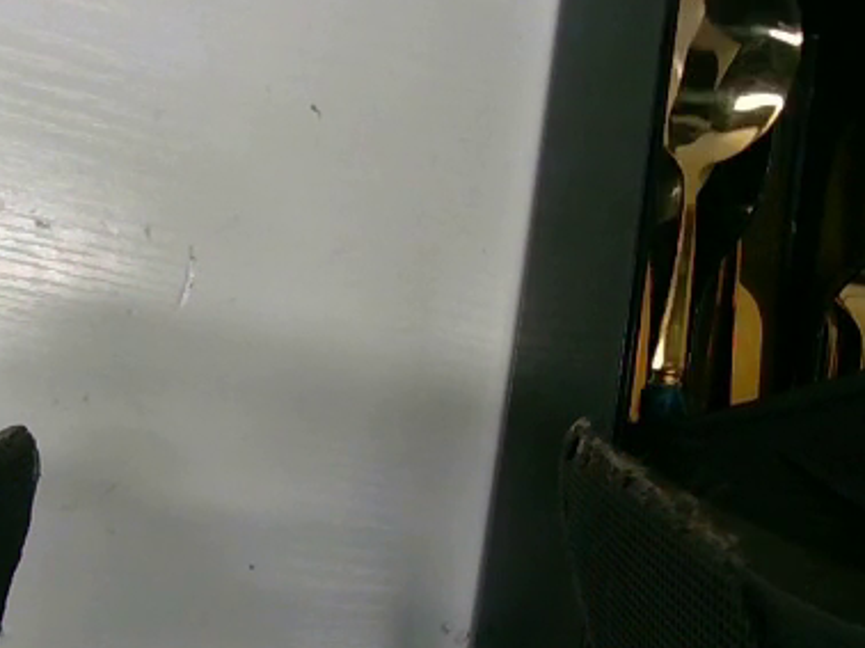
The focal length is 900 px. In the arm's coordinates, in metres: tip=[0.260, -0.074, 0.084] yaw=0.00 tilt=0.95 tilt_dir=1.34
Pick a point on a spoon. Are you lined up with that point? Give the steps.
Spoon: at (737, 37)
Where the gripper would land if it went straight down: (211, 419)
Offset right in the image ≈ 0.116 m
Offset up in the image ≈ 0.092 m
Image right, in the arm's axes = (cos(yaw), sin(yaw)) = (cos(0.00), sin(0.00)) = (1.000, 0.000)
Image up, in the arm's axes = (-sin(yaw), cos(yaw)) = (0.000, 1.000)
Move = offset right · image right + offset up · image up = 0.116 · (1.000, 0.000) + 0.092 · (0.000, 1.000) = (0.116, 0.092) m
Goal = tip + move = (0.260, -0.074) + (0.116, 0.092) = (0.376, 0.018) m
Length of the move = √(0.116² + 0.092²) = 0.148 m
Lined up (within 0.02 m)? 0.148 ≥ 0.02, so no
